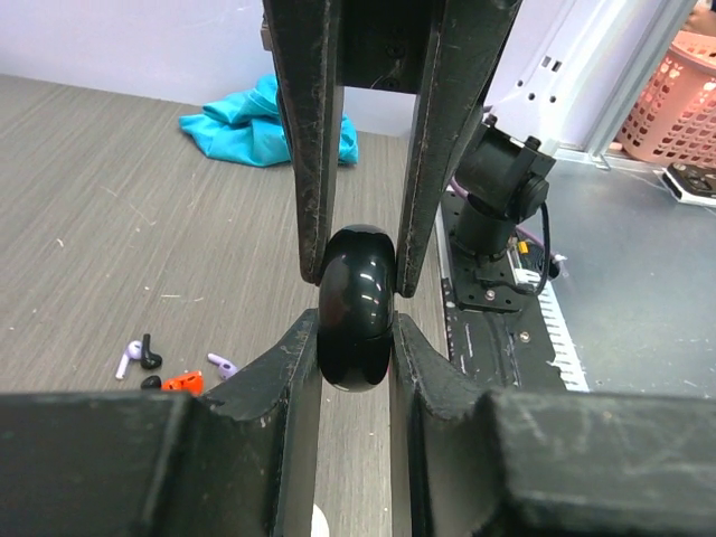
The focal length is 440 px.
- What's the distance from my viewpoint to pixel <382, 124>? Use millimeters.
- About 742 millimeters from the camera.
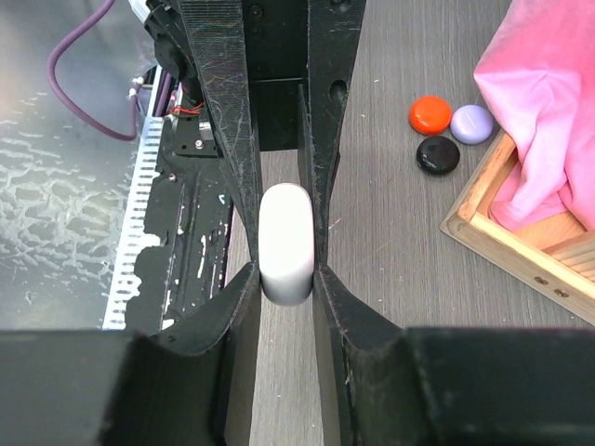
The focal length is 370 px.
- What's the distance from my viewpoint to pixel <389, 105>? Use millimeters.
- About 465 millimeters from the camera.
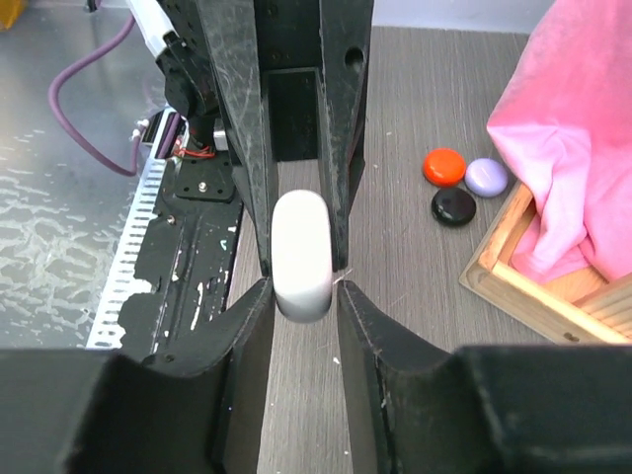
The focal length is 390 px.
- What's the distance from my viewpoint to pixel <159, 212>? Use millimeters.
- About 441 millimeters from the camera.
